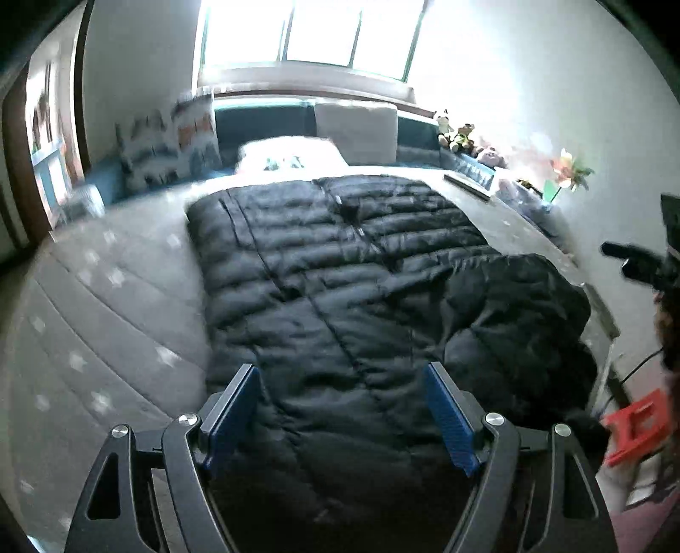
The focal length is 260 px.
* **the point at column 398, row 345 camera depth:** 20.0 cm.
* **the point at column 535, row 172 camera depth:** 139.1 cm.
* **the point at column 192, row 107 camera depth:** 102.7 cm.
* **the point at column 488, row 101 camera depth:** 151.7 cm.
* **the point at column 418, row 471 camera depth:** 12.8 cm.
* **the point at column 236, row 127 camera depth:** 126.9 cm.
